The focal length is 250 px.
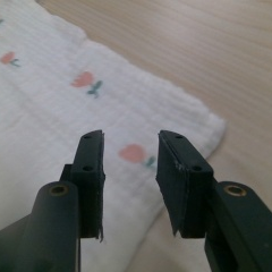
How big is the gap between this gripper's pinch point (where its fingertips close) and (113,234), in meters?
0.05

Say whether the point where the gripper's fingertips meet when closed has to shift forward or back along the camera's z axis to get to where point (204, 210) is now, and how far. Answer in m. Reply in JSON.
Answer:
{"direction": "back", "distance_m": 0.036}

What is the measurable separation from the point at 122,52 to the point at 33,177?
4.77 inches

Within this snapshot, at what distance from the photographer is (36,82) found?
0.631 ft

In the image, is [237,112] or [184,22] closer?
[237,112]

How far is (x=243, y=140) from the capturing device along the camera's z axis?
0.15 meters

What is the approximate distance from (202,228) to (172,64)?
0.460ft

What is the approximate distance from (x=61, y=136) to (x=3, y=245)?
116mm

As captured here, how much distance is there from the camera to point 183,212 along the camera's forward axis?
0.08 meters

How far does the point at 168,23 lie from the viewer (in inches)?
8.57

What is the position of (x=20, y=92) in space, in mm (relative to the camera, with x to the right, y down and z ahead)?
(-92, -35, 188)

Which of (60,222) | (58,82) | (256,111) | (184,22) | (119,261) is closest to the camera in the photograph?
(60,222)

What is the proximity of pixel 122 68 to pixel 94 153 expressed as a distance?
0.12 meters

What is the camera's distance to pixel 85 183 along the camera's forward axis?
7.1 centimetres

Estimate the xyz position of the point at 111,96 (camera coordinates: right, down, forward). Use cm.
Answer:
(-1.8, -2.8, 17.8)

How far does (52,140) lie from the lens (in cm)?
16.2

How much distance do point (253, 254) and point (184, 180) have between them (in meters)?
0.03

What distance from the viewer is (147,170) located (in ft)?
0.48

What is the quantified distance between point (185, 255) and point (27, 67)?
18.3 cm

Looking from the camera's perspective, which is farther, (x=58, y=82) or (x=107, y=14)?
(x=107, y=14)

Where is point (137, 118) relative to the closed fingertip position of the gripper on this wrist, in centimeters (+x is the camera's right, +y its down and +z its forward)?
(0.4, -1.8, 5.4)

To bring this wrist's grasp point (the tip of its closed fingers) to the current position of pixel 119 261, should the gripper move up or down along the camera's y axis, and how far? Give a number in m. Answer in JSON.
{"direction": "down", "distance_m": 0.056}

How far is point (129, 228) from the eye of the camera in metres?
0.13

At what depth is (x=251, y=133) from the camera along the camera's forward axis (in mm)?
156

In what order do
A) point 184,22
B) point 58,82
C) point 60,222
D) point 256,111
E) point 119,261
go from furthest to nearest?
point 184,22 → point 58,82 → point 256,111 → point 119,261 → point 60,222

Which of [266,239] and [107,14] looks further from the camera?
[107,14]

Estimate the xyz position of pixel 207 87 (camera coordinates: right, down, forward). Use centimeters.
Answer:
(4.8, -3.3, 17.6)
